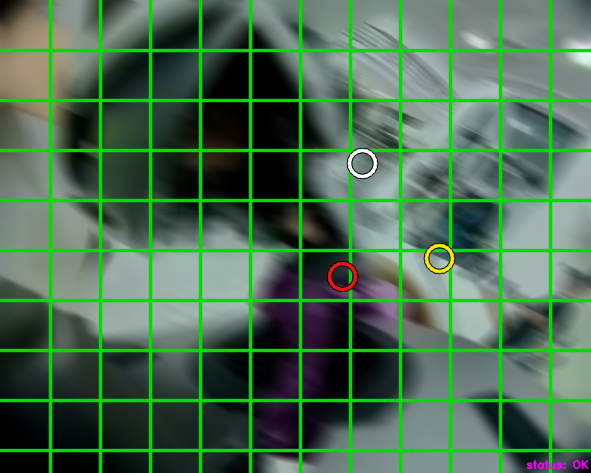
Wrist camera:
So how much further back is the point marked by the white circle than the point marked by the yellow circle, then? about 76.6in
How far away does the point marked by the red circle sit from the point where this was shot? about 3.0in
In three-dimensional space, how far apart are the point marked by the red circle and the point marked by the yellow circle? about 27.9in
